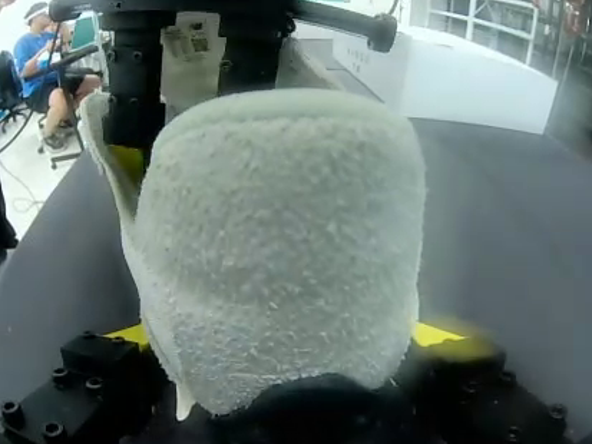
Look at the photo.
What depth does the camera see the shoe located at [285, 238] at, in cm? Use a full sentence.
Relative to the camera, the shoe located at [285, 238] sits at a depth of 5.4 cm.
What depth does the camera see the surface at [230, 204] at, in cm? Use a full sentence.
Relative to the camera, the surface at [230, 204] sits at a depth of 5.3 cm.
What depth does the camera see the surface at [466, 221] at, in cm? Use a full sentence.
Relative to the camera, the surface at [466, 221] sits at a depth of 19.6 cm.
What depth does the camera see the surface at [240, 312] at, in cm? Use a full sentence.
Relative to the camera, the surface at [240, 312] sits at a depth of 5.8 cm.
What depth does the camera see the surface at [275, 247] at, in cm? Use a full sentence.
Relative to the camera, the surface at [275, 247] sits at a depth of 5.5 cm.
